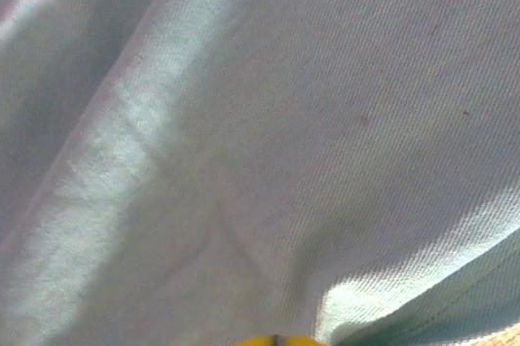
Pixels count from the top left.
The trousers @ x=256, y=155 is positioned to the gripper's left.
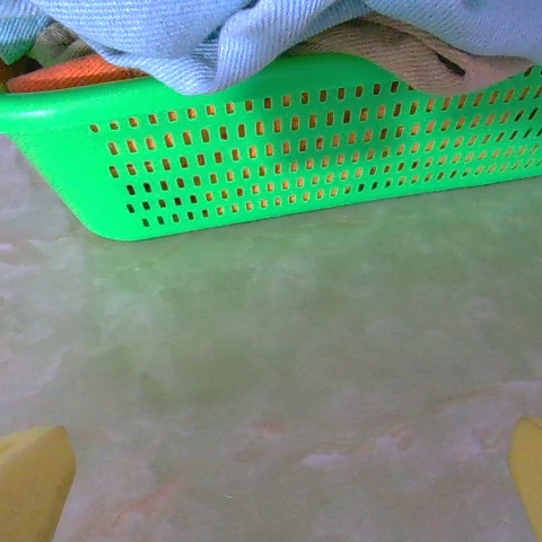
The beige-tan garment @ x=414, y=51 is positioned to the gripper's right.
